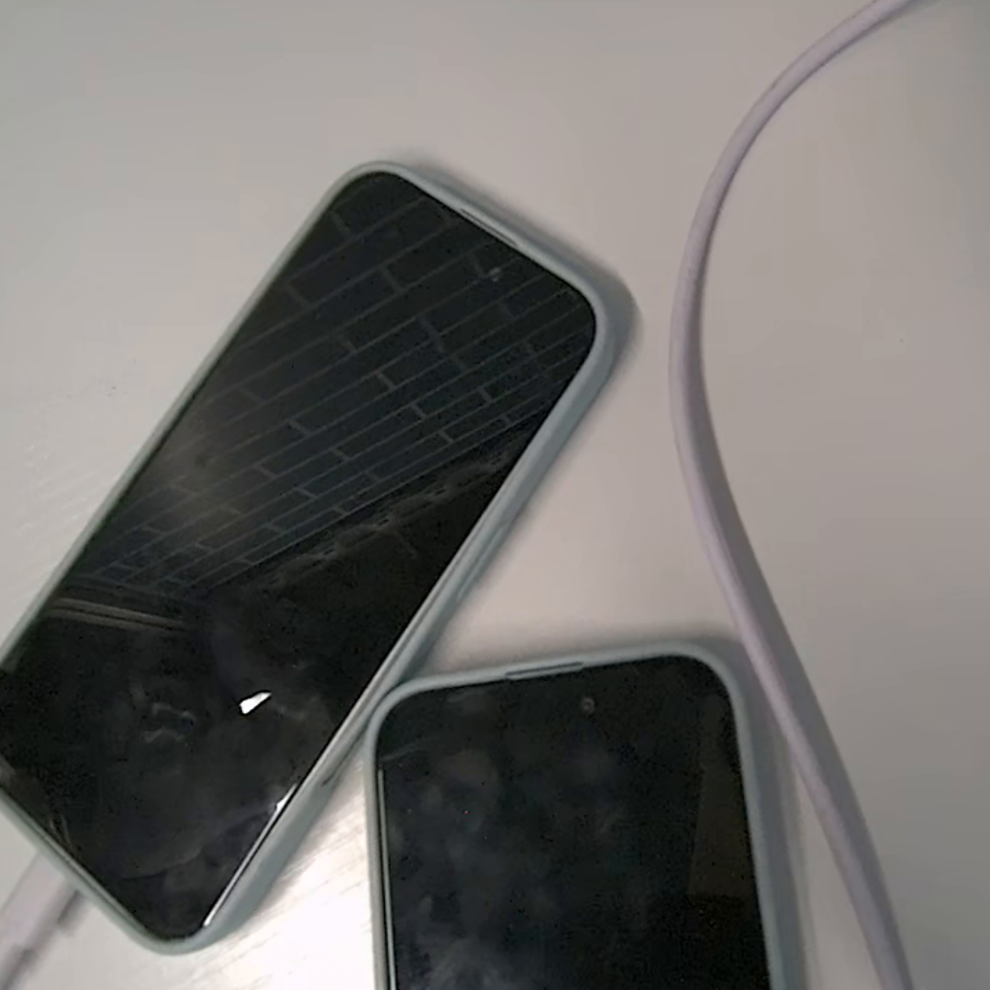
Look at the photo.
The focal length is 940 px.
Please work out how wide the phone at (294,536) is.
approximately 7.3cm
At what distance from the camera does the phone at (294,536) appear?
approximately 19.4cm
